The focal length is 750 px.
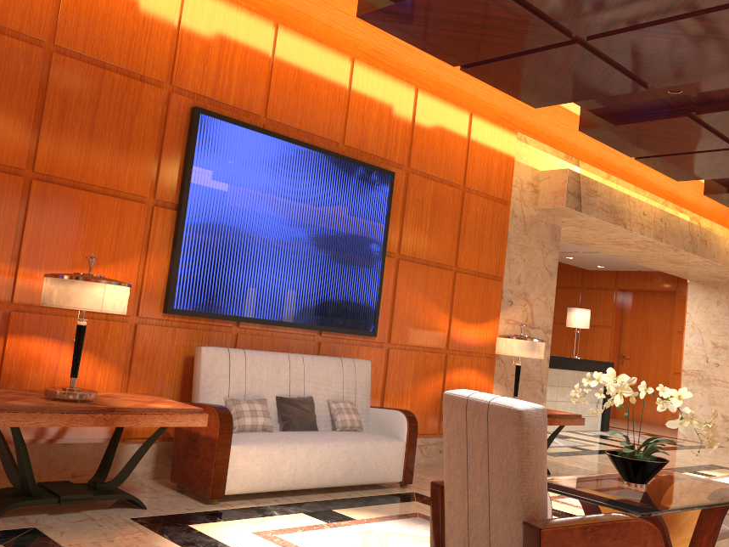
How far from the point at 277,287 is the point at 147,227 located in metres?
1.12

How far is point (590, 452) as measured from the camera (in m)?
9.39

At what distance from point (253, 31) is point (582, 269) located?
12.0 m

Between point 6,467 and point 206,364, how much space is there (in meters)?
1.38

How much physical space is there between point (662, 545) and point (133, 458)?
2897 millimetres

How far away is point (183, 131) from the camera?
5262mm

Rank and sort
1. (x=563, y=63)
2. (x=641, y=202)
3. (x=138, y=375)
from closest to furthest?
(x=138, y=375) → (x=563, y=63) → (x=641, y=202)

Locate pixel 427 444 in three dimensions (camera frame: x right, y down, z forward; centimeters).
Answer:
(59, 161, 711)

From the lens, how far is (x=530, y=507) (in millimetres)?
2554

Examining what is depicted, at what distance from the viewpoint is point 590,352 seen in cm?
1577

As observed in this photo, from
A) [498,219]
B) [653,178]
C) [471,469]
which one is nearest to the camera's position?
[471,469]

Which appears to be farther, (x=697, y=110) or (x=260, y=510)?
(x=697, y=110)

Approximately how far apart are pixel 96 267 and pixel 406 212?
9.52 ft

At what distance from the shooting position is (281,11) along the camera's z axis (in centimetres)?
584

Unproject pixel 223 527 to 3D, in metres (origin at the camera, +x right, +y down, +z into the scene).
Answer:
(-0.77, 1.40, 4.18)

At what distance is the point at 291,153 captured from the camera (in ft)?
19.2

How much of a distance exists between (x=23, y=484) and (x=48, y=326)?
105 centimetres

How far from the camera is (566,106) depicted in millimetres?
8652

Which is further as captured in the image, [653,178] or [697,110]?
[653,178]

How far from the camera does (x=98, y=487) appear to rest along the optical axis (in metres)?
4.30

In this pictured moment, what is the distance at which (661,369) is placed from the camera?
14976mm

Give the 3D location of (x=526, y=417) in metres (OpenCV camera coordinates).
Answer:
(0.55, 0.49, 2.57)
